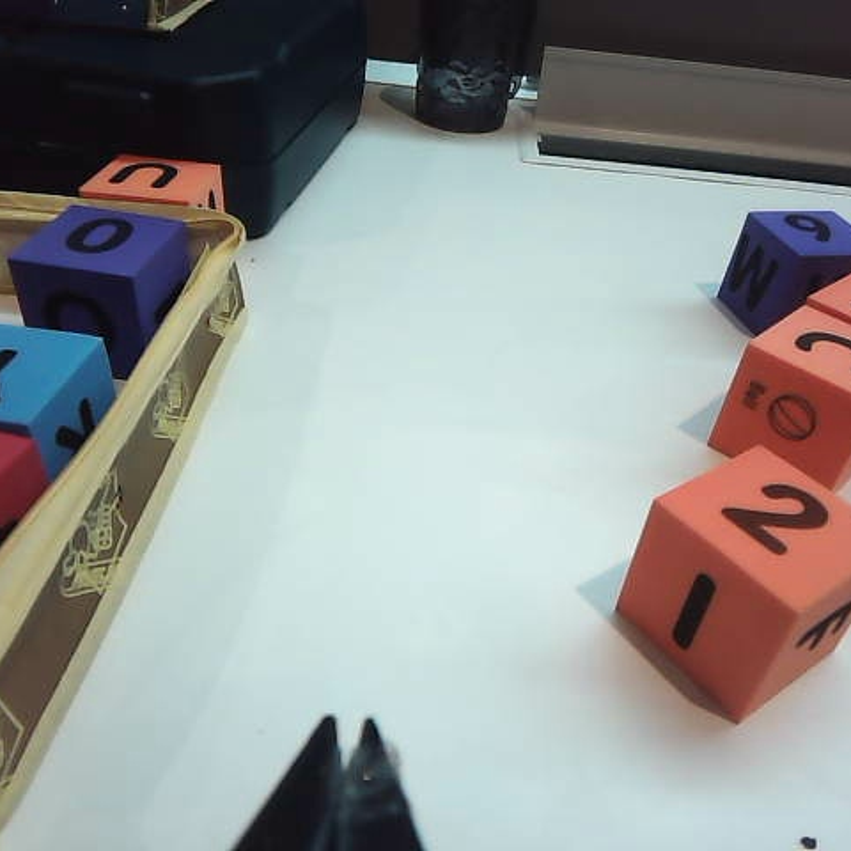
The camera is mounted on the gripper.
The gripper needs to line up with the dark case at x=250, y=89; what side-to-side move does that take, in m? 0.081 m left
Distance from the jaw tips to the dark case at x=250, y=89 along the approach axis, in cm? 37.0 cm
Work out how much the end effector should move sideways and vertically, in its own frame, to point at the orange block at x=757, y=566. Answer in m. 0.097 m right, then 0.058 m down
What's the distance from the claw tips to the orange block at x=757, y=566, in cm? 15.6 cm
